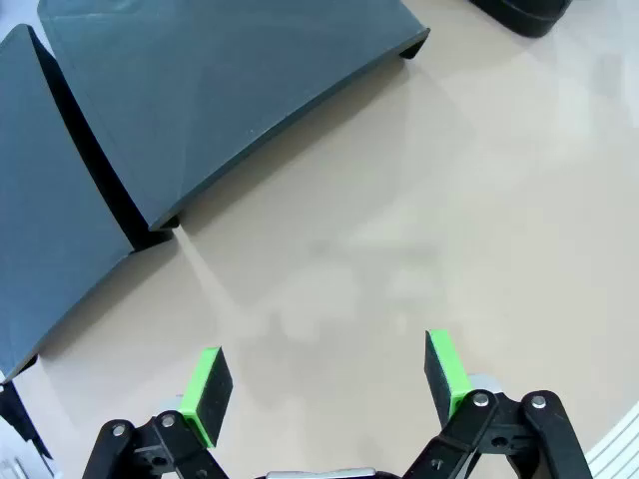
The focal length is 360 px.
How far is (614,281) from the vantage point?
0.214 m

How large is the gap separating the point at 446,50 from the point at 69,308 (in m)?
0.344

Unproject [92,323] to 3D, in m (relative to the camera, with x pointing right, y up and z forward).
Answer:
(-0.209, -0.070, 0.275)

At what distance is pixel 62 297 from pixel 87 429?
16.6 centimetres

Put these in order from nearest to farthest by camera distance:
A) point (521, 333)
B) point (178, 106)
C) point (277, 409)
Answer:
1. point (178, 106)
2. point (521, 333)
3. point (277, 409)

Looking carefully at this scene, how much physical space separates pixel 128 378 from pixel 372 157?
27.0cm

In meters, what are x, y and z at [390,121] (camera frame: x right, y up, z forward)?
(0.049, 0.092, 0.252)

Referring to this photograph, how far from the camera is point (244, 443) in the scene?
0.246 metres

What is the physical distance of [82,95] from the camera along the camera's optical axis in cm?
19.5

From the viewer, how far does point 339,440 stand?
0.236 m

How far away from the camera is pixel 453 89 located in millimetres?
247

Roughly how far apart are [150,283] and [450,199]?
239 millimetres

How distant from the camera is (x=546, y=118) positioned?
23.4 cm

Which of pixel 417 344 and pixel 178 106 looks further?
pixel 417 344

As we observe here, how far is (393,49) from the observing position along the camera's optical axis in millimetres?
194

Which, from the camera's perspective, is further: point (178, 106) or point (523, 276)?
point (523, 276)

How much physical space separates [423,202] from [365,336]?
0.101 meters

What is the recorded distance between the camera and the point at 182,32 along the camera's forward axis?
191mm

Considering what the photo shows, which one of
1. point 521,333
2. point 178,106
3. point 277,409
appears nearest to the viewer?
point 178,106

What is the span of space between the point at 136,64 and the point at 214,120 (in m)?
0.074

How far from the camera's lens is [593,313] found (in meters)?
0.215

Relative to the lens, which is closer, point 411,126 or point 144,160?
point 144,160

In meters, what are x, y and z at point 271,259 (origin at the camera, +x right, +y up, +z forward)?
(-0.038, -0.010, 0.255)
